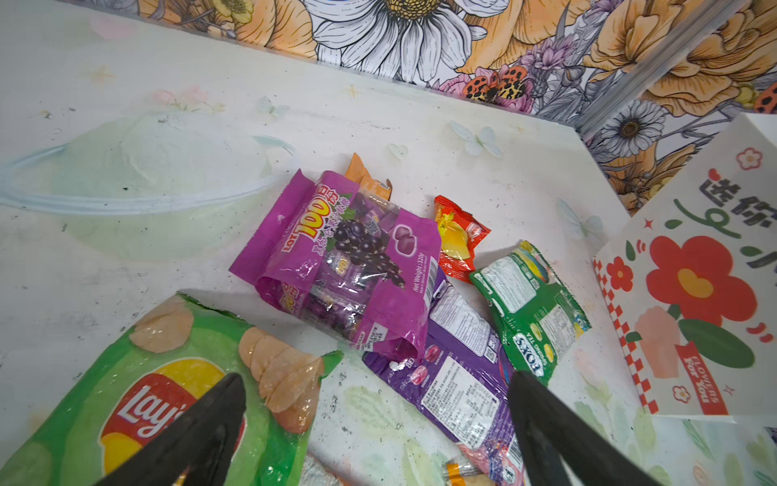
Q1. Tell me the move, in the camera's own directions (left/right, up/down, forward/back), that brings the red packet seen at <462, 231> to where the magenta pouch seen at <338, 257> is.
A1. 14.4 centimetres left / 2.2 centimetres down / 12.5 centimetres back

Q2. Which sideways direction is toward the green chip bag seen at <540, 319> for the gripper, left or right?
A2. Right

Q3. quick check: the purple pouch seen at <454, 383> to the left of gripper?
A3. No

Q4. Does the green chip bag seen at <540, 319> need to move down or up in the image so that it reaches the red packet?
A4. Up

